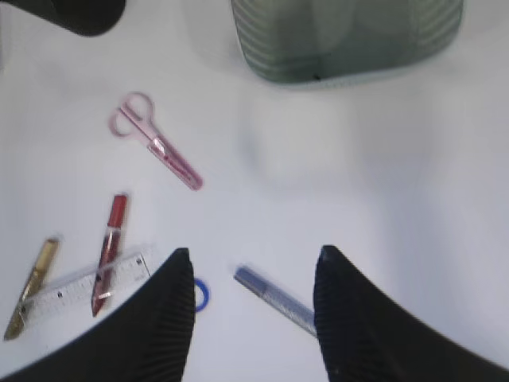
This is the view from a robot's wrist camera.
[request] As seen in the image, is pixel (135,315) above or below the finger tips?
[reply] Below.
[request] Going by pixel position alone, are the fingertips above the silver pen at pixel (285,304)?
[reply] Yes.
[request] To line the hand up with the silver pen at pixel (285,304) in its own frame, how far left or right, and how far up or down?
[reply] Right: 33 mm / down: 183 mm.
